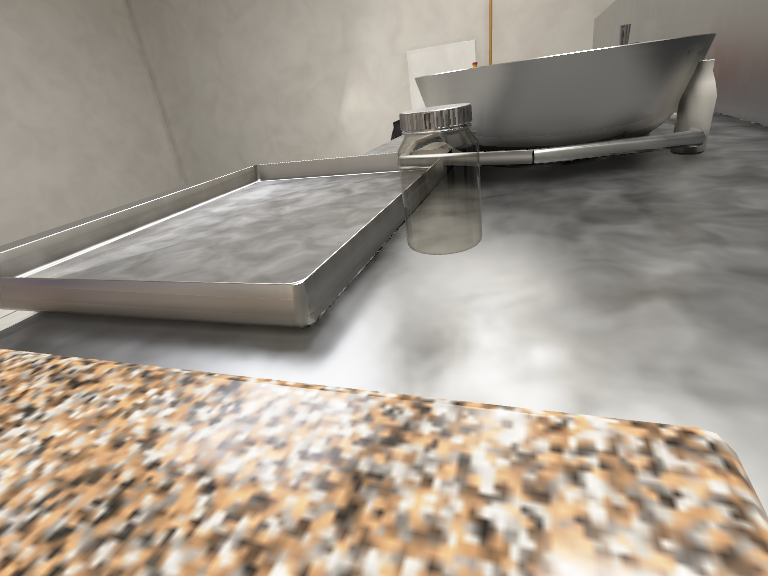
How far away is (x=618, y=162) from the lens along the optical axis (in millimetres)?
706

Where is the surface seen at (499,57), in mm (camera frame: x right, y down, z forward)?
(1292, -2578, 4768)

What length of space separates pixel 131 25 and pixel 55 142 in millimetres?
2168

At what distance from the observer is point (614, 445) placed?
15.2 centimetres

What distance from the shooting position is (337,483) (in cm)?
15.2

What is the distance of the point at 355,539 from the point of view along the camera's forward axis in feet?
0.434

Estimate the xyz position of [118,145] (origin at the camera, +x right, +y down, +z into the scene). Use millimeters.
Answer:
(-3620, -1943, 5812)

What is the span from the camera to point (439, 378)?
0.254 metres

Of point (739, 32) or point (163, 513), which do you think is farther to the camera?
point (739, 32)

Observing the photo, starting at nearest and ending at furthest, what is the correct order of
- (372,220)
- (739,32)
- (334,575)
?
(334,575) → (372,220) → (739,32)

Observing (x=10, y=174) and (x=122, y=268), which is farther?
(x=10, y=174)

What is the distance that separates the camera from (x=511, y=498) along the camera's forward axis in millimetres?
138

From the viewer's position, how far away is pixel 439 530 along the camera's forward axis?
13.1cm

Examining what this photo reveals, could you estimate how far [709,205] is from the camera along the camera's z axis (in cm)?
46.4

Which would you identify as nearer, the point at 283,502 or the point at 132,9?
the point at 283,502

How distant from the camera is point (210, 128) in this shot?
20.746 feet

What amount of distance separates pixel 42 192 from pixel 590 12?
6.323 metres

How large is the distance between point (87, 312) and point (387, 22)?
553.6 centimetres

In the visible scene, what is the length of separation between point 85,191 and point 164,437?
651.9cm

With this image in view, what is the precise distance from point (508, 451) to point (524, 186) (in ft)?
1.830

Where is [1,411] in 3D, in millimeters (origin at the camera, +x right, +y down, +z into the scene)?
(-198, 64, 221)

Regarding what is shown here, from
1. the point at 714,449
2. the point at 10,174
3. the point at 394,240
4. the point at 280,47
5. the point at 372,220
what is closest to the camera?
the point at 714,449

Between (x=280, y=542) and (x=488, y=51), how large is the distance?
5.518 m
